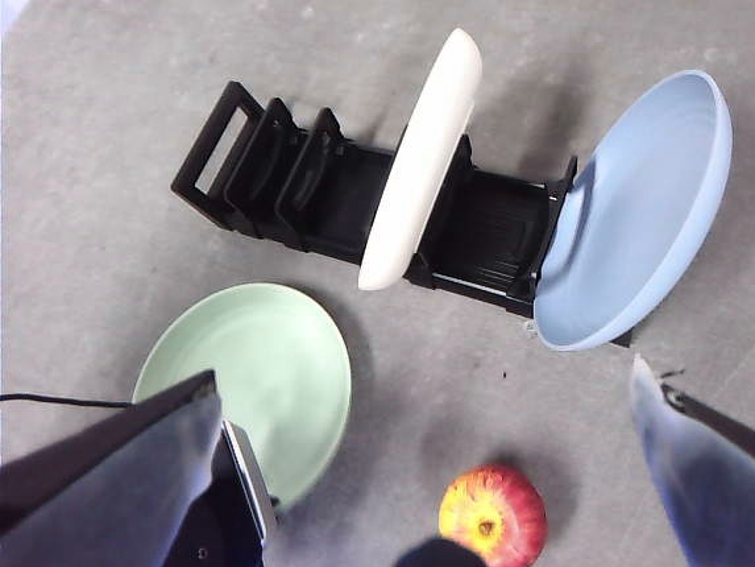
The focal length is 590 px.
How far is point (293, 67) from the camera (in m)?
0.646
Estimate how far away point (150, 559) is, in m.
0.052
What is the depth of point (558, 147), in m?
0.538
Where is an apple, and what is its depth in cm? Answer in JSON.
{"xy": [507, 528], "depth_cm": 7.9}
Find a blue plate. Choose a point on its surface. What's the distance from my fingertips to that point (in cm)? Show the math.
Where the fingertips would meet: pixel (431, 387), depth: about 13.4 cm
Blue plate: pixel (637, 215), depth: about 42.1 cm
Forward = object depth - fingertip depth = 42.1 - 13.4 = 28.7 cm
Right of the fingertips: about 14.5 cm
Down from the fingertips: about -6.6 cm
Distance = sqrt(forward^2 + right^2 + down^2) = sqrt(28.7^2 + 14.5^2 + (-6.6)^2) = 32.8 cm
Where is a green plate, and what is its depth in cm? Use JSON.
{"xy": [273, 347], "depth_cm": 52.3}
